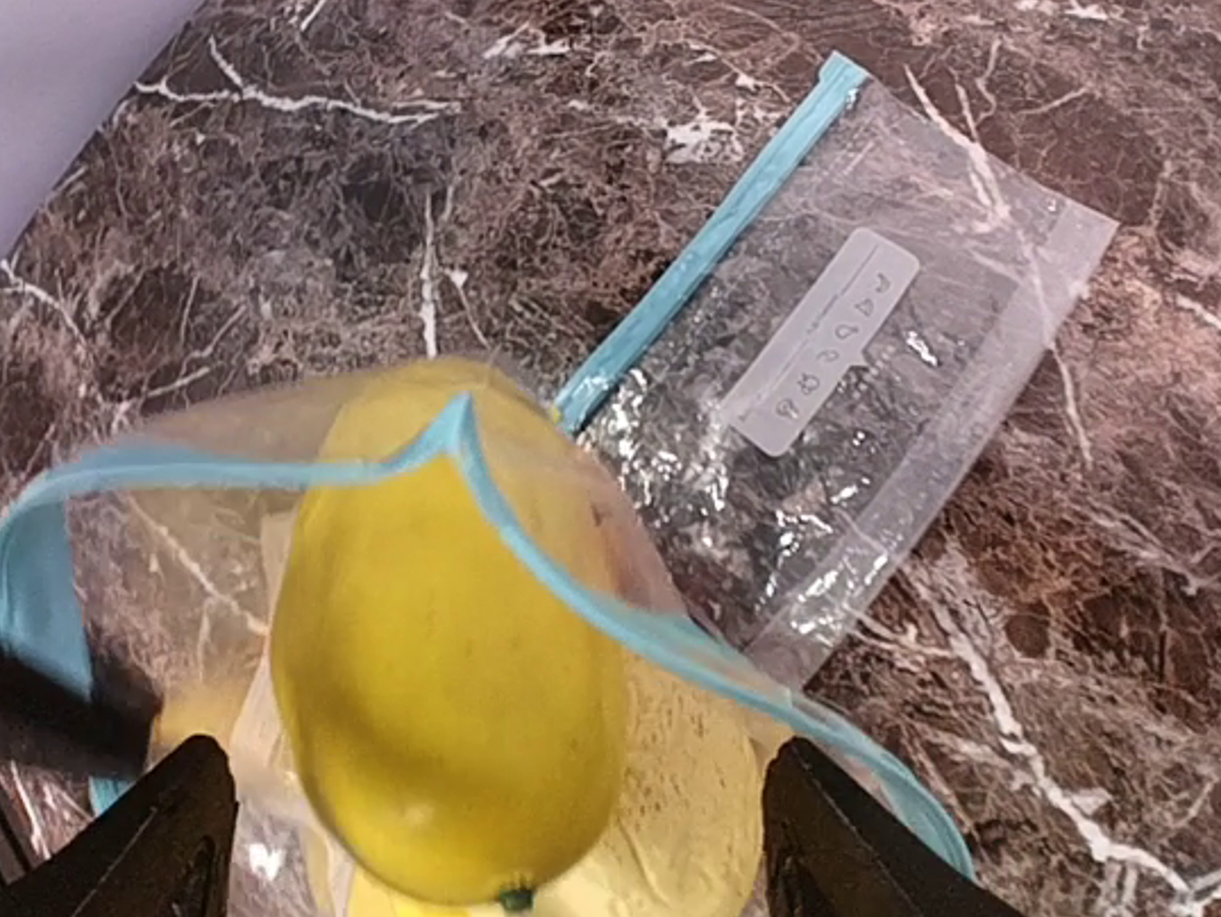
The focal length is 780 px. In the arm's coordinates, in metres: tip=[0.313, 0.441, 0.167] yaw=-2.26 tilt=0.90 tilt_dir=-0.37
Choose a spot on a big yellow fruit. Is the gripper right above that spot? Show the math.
Big yellow fruit: pixel (450, 702)
Going straight down, the gripper lands at: (499, 786)
Gap right in the picture: about -0.005 m
Gap up in the picture: about 0.011 m
Picture right, in the arm's axes = (cos(yaw), sin(yaw)) = (cos(-2.26), sin(-2.26)) = (-0.636, -0.772)
Picture up, in the arm's axes = (-sin(yaw), cos(yaw)) = (0.772, -0.636)
Move = gap right * picture right + gap up * picture up = -0.005 * (-0.636, -0.772) + 0.011 * (0.772, -0.636) = (0.012, -0.003) m
Goal = tip + move = (0.313, 0.441) + (0.012, -0.003) = (0.325, 0.438) m
Distance to move = sqrt(0.012^2 + (-0.003)^2) = 0.012 m
Lined up (within 0.02 m)? 0.012 < 0.02, so yes
